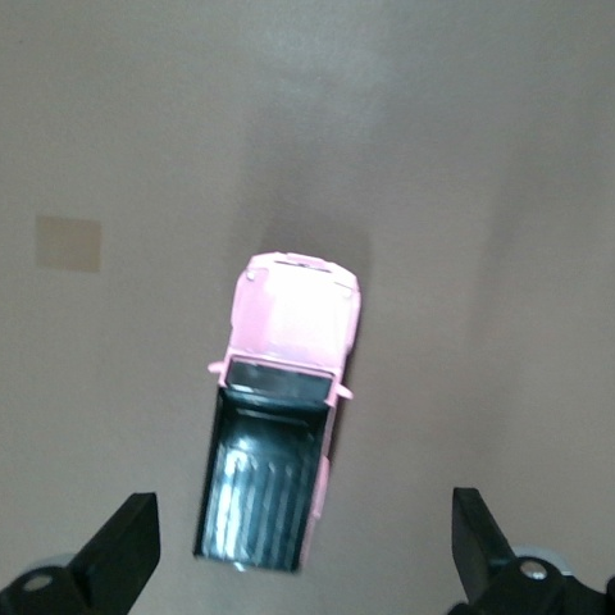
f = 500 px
What depth would a depth sensor at the camera report for the pink jeep toy (centimeters)? No need to be exact. Just the number.
Answer: 20
What's the span of the pink jeep toy along its longest direction (centimeters)? No need to be exact. Just the number.
Answer: 13
Hey, how wide's the pink jeep toy (centimeters)? No need to be exact. Just the number.
Answer: 4
